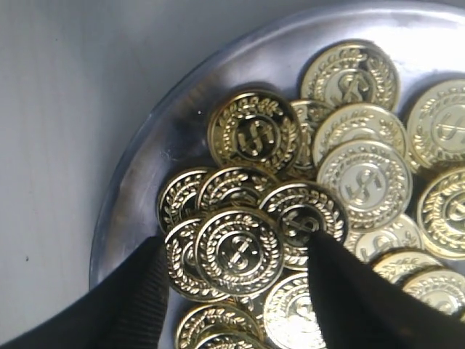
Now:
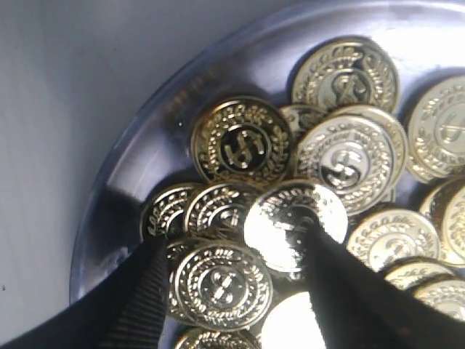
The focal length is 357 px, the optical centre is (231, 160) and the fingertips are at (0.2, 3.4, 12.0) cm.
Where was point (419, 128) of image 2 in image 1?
[417, 126]
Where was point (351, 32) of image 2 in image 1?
[356, 36]
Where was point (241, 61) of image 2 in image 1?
[256, 58]
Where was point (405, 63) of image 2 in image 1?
[405, 66]
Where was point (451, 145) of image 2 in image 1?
[446, 143]
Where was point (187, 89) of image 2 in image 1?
[206, 81]
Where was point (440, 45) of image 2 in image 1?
[437, 50]
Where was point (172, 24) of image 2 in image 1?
[196, 24]
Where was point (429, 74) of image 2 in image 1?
[426, 77]
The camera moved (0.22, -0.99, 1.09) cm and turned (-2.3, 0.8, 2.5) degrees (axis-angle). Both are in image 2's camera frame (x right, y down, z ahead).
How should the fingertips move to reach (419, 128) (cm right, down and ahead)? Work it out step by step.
In image 1: (417, 126)
Lens distortion: small
Without the rotation = (417, 126) rotated by (2.3, -0.8, -2.5) degrees = (410, 104)
Parallax in y = 104 − 128 = -24 px
Pixels from centre = 104 − 160 = -56 px
Depth = (focal length × move down − pixels from centre × move ahead) ÷ parallax = (357 × (-0.99) − (-56) × 1.09) ÷ (-24) = (-353.43 − (-61.04)) ÷ (-24) = -292.39 ÷ (-24) = 12.2 cm
Right of the camera = (x − centre x) × depth ÷ focal length = (419 − 231) × 12.2 ÷ 357 = 6.4 cm
Down from the camera = (y − centre y) × depth ÷ focal length = (128 − 160) × 12.2 ÷ 357 = -1.1 cm
From the fingertips = (right, down, depth) − fingertips = (6.4, -1.1, 12.2) − (0.2, 3.4, 12.0) = (6.2, -4.5, 0.2) cm
Between the fingers? no
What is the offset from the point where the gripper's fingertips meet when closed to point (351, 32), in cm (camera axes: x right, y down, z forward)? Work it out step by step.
In image 1: (356, 36)
Lens distortion: small
Without the rotation = (356, 36) rotated by (2.3, -0.8, -2.5) degrees = (346, 15)
Parallax in y = 15 − 32 = -17 px
Pixels from centre = 15 − 160 = -145 px
Depth = (focal length × move down − pixels from centre × move ahead) ÷ parallax = (357 × (-0.99) − (-145) × 1.09) ÷ (-17) = (-353.43 − (-158.05)) ÷ (-17) = -195.38 ÷ (-17) = 11.5 cm
Right of the camera = (x − centre x) × depth ÷ focal length = (351 − 231) × 11.5 ÷ 357 = 3.9 cm
Down from the camera = (y − centre y) × depth ÷ focal length = (32 − 160) × 11.5 ÷ 357 = -4.1 cm
From the fingertips = (right, down, depth) − fingertips = (3.9, -4.1, 11.5) − (0.2, 3.4, 12.0) = (3.7, -7.5, -0.5) cm
Between the fingers? no
